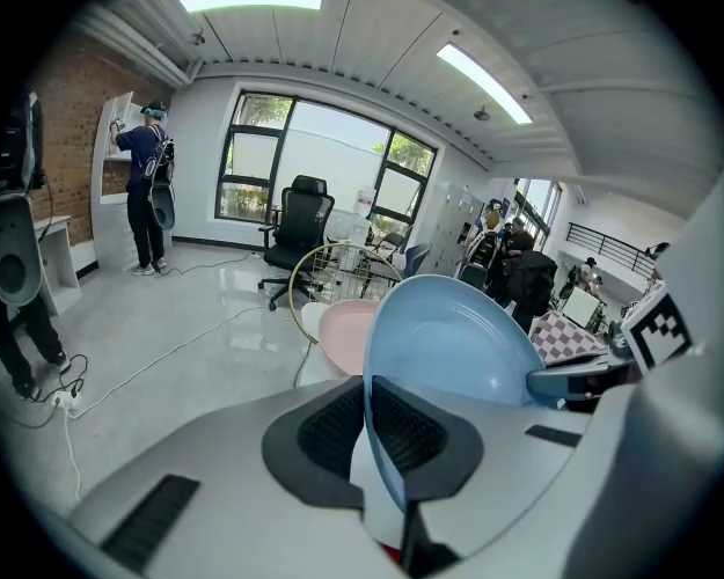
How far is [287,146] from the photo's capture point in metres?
2.156

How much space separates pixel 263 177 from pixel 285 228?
1.619 m

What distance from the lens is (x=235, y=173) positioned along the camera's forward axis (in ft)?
6.977

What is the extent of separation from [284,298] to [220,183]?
2394mm

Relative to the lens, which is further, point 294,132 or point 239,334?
point 294,132

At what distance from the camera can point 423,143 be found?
250.4cm

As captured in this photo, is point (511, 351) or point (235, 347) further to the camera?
point (235, 347)

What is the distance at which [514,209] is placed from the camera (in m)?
3.470

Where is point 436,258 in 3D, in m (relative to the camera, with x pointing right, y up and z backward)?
(1.269, 0.528, -2.836)

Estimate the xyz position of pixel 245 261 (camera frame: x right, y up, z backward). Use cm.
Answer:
(-153.7, 37.3, -204.9)

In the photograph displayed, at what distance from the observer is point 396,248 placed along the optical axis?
90.19 inches

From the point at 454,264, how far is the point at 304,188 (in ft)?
8.934

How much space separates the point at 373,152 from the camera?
2471 mm

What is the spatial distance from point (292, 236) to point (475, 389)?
174.5cm

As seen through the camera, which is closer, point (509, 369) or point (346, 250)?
point (509, 369)

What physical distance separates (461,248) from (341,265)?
2.140 metres

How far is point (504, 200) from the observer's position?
3036 mm

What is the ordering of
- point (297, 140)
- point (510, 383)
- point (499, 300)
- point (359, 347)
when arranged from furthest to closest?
point (297, 140)
point (499, 300)
point (359, 347)
point (510, 383)

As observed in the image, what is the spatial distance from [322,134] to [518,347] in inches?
131.16

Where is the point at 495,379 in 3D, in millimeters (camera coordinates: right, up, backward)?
(137, -93, -142)

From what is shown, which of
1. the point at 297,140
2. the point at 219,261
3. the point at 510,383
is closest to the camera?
the point at 510,383

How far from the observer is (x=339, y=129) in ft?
7.241

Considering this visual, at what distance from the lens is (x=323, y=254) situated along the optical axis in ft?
4.962
